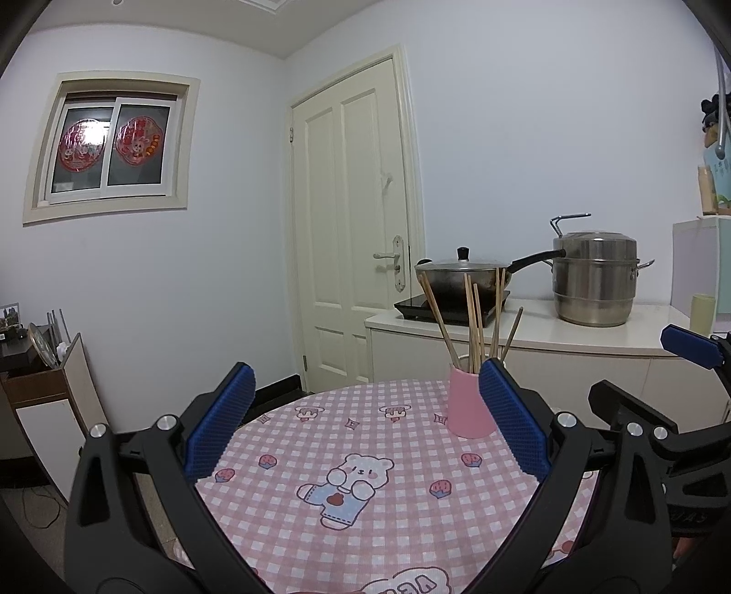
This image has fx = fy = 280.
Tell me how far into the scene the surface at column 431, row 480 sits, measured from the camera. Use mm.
approx. 274mm
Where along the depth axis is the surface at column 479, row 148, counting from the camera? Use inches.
approx. 39.0in
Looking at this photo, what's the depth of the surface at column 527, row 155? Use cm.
approx. 87.8cm
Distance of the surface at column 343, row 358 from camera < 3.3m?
yes
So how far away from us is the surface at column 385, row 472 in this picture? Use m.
approx. 0.300m
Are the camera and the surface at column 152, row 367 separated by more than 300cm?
no
